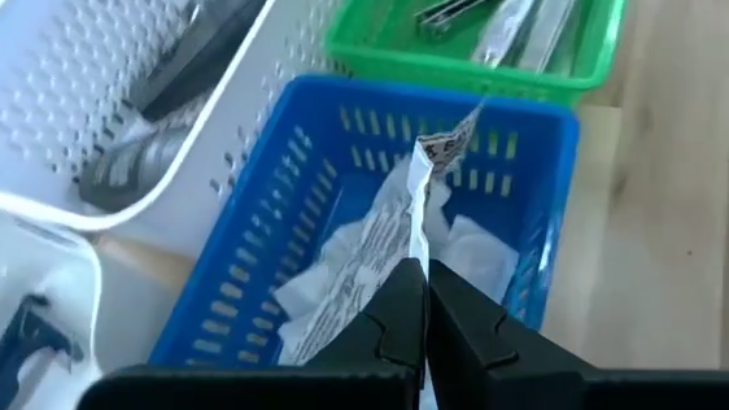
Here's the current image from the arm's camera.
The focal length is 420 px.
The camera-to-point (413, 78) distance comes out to 17.1 centimetres.
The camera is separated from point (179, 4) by 27.9 centimetres.
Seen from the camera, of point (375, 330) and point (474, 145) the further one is point (474, 145).
